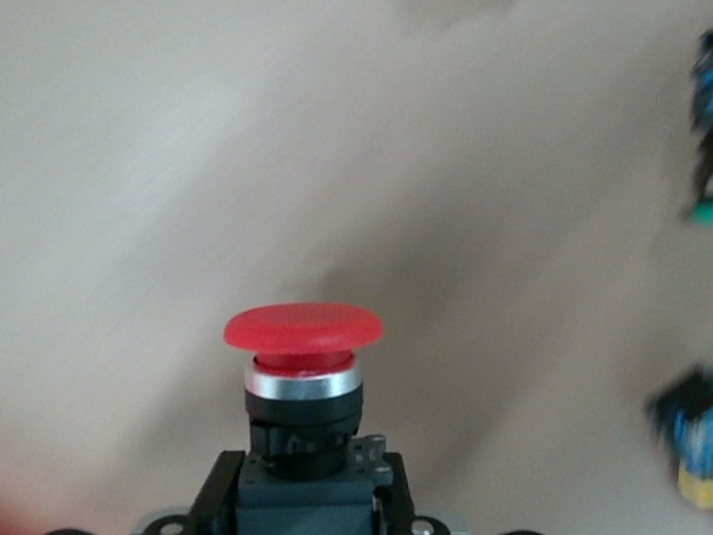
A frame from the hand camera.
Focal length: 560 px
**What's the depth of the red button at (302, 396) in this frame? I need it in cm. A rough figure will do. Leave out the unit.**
12

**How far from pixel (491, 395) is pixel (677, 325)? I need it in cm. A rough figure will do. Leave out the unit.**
9

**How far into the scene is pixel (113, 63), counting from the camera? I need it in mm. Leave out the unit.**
198

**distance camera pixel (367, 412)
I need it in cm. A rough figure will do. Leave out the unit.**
23

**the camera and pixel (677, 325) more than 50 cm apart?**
No.

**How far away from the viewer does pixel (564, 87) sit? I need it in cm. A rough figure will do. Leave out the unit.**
22

